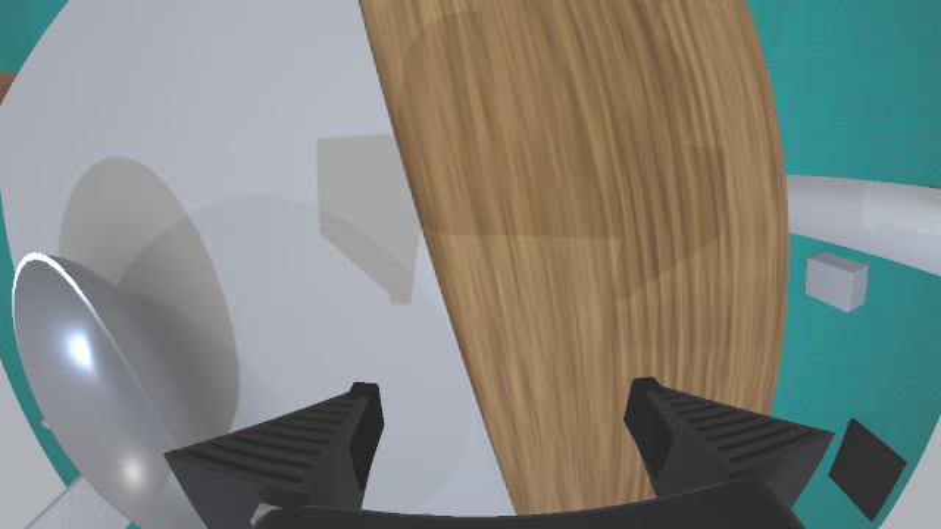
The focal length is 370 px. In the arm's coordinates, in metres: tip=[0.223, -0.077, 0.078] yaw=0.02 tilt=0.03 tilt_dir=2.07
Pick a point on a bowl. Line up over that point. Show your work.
Bowl: pixel (106, 388)
Going straight down, the gripper lands at: (501, 347)
Offset right in the image: about -0.255 m
Offset up in the image: about -0.049 m
Image right, in the arm's axes = (cos(yaw), sin(yaw)) = (cos(0.02), sin(0.02)) = (1.000, 0.020)
Image up, in the arm's axes = (-sin(yaw), cos(yaw)) = (-0.020, 1.000)
Move = offset right * image right + offset up * image up = -0.255 * (1.000, 0.020) + (-0.049) * (-0.020, 1.000) = (-0.254, -0.054) m
Target = tip + move = (0.223, -0.077) + (-0.254, -0.054) = (-0.031, -0.131) m
Length of the move = sqrt((-0.254)^2 + (-0.054)^2) = 0.260 m
Lined up before moving (within 0.02 m)? 0.260 >= 0.02, so no
